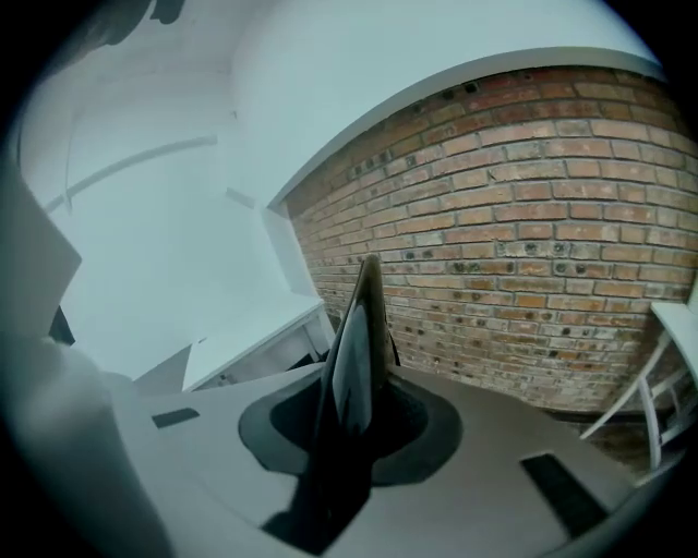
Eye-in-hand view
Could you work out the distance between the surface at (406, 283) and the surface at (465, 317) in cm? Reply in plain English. Approximately 28.1cm.
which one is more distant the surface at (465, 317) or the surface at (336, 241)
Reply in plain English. The surface at (336, 241), it's more distant.
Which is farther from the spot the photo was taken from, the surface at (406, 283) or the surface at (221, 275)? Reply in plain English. It's the surface at (221, 275).
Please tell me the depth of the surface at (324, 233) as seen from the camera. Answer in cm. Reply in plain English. 93.8cm, roughly.
